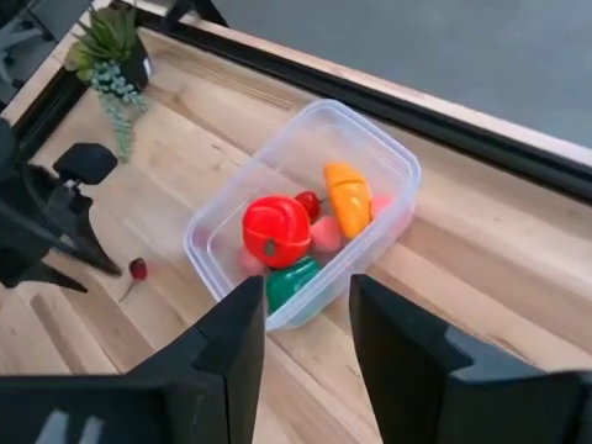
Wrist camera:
(1) If the dark red fruit at 138,271 drifted to the left in the image and the red tomato at 275,221 didn't move, would the two get closer horizontally?
Solution: no
(2) Imagine looking back at the camera from the far side of the scene. Would the red tomato at 275,221 be on your left or right compared to the dark red fruit at 138,271?
Solution: left
